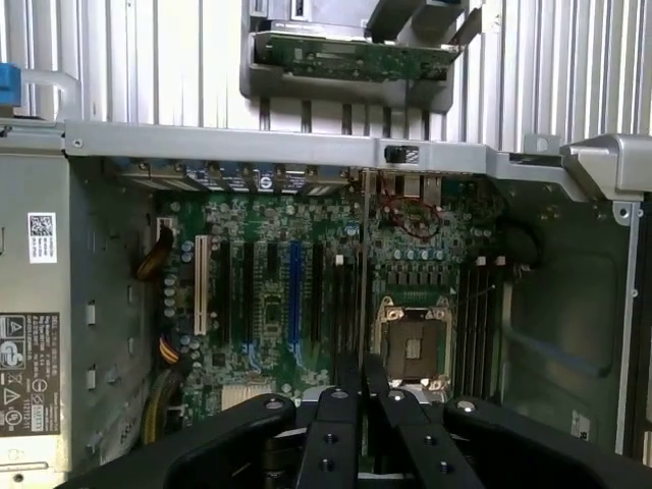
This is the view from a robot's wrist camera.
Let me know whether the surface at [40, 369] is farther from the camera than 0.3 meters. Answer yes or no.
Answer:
No.
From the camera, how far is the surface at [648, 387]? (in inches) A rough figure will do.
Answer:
Roughly 10 inches from the viewpoint.
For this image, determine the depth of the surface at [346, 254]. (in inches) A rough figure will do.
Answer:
Its depth is about 15 inches.
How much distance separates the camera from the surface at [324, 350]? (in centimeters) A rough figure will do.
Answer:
The surface at [324, 350] sits about 38 centimeters away.
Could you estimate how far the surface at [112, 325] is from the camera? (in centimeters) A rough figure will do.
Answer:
The surface at [112, 325] sits about 27 centimeters away.
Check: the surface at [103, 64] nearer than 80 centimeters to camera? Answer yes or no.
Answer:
Yes.
